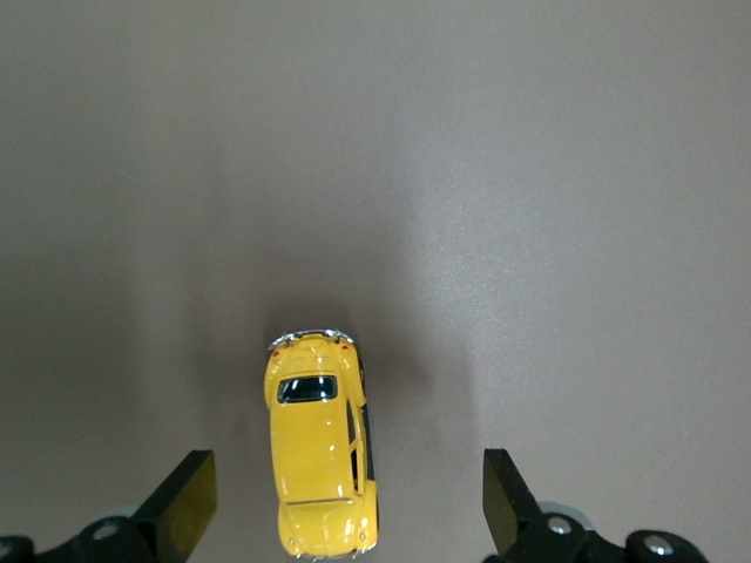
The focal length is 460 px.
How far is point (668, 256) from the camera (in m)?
0.203
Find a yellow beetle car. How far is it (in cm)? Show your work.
Pixel: (313, 389)
Edges: (271, 449), (369, 439)
Apparent size = √((369 - 271)² + (449 - 439)²) = 99 px
True size ≈ 3.9 cm
Depth = focal length × true size / apparent size = 460 × 3.9 / 99 = 18.1 cm
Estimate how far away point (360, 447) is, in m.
0.177
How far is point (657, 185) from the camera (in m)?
0.201
